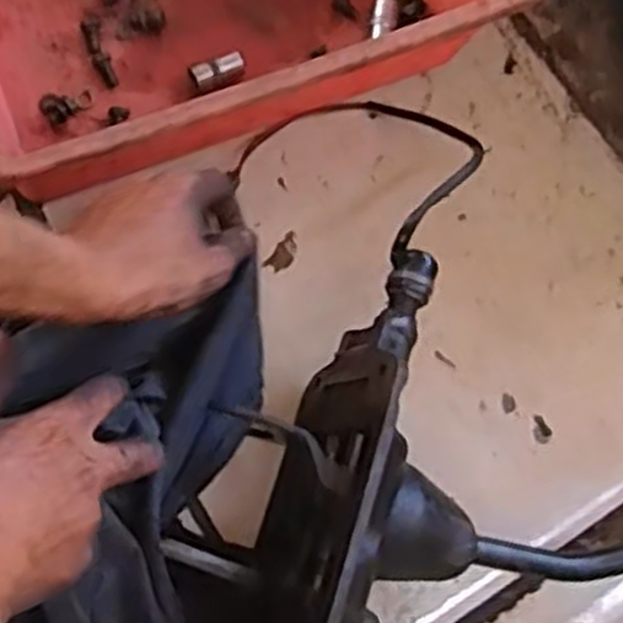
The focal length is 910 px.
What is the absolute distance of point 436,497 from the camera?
21.50 inches

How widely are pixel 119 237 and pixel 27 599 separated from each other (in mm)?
170

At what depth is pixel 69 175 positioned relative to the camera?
522 millimetres

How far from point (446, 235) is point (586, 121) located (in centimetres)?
14.6

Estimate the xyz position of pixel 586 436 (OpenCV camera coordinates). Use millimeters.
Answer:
(183, 82, 648)

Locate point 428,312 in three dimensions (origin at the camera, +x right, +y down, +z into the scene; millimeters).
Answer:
(80, -1, 650)

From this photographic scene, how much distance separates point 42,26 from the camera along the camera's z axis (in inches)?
25.65

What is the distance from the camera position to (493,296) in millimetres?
665

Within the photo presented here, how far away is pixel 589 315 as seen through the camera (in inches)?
26.43

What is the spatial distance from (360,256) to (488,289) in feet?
0.309

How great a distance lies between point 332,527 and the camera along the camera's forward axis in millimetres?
526

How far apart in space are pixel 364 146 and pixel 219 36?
0.137m

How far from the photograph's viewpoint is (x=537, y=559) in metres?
0.579

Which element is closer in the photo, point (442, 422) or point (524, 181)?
point (442, 422)

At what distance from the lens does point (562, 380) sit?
0.656m

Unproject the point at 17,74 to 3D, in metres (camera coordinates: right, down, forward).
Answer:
(-0.215, -0.174, 0.638)

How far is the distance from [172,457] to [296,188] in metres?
0.225

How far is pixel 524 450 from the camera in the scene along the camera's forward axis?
2.086 ft

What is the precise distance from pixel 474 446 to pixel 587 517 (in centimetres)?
8.5
